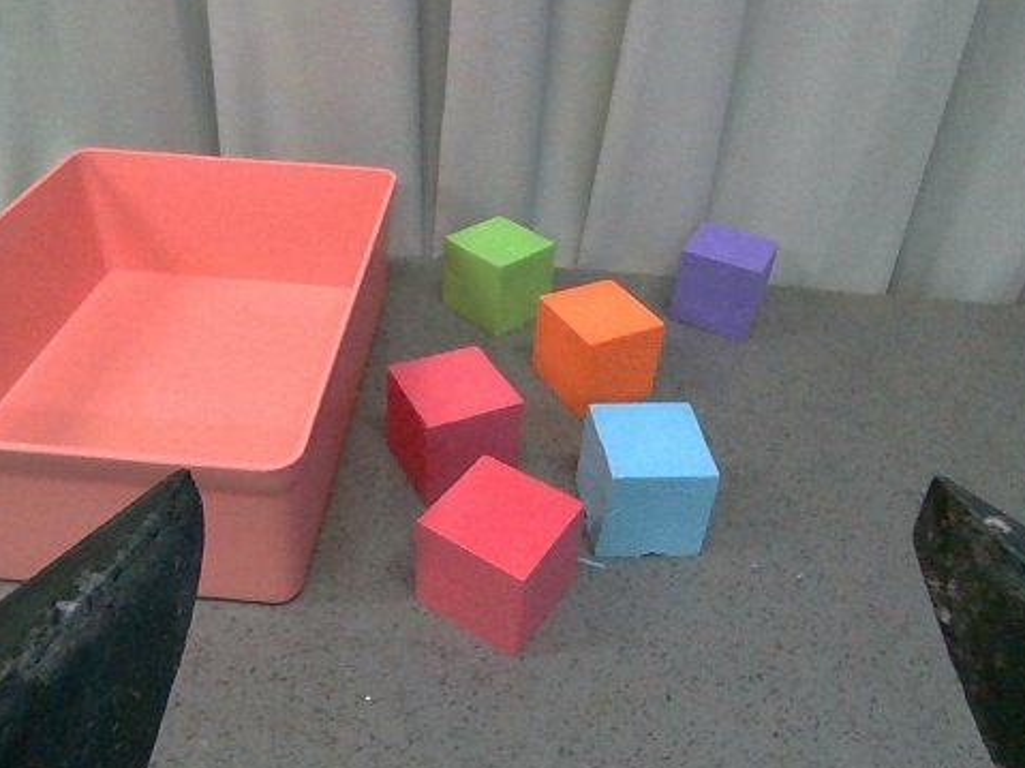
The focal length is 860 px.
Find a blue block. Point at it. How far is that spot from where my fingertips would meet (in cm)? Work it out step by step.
Where the fingertips would meet: pixel (560, 503), depth ≈ 10.2 cm
Blue block: pixel (649, 475), depth ≈ 43.2 cm
Forward = object depth - fingertip depth = 43.2 - 10.2 = 33.0 cm
Right of the fingertips ≈ 7.9 cm
Down from the fingertips ≈ 4.6 cm
Straight-line distance = √(forward² + right² + down²) = √(33.0² + 7.9² + 4.6²) = 34.2 cm
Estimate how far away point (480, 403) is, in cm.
47.2
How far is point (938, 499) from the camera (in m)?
0.097
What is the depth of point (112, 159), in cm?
63.7
